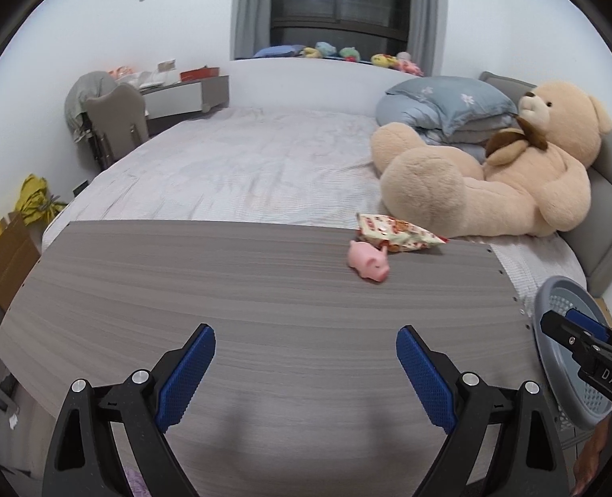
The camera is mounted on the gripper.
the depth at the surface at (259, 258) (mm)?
273 mm from the camera.
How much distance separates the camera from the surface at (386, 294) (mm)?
It's about 244 mm away.
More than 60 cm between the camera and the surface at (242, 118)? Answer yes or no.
Yes
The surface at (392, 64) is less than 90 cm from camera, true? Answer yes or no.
No
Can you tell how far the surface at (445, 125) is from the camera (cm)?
Estimated at 83.6 cm.
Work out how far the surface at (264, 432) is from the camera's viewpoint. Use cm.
Somewhere near 13.9 cm.
